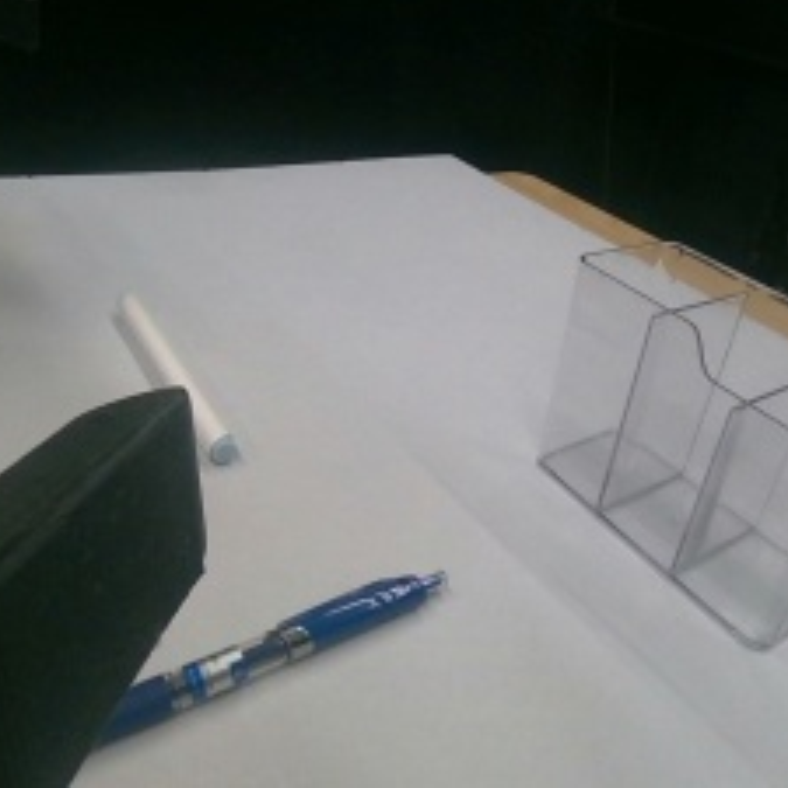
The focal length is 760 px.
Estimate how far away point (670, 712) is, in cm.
24.2
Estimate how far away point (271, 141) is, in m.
1.102
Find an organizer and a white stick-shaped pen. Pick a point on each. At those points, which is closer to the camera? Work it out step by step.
Organizer: pixel (730, 411), depth ≈ 25.2 cm
White stick-shaped pen: pixel (162, 369), depth ≈ 35.4 cm
Depths: 25.2 < 35.4
Closer to the camera: organizer
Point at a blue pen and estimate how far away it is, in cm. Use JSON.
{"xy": [344, 618], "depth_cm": 24.7}
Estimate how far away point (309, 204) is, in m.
0.598
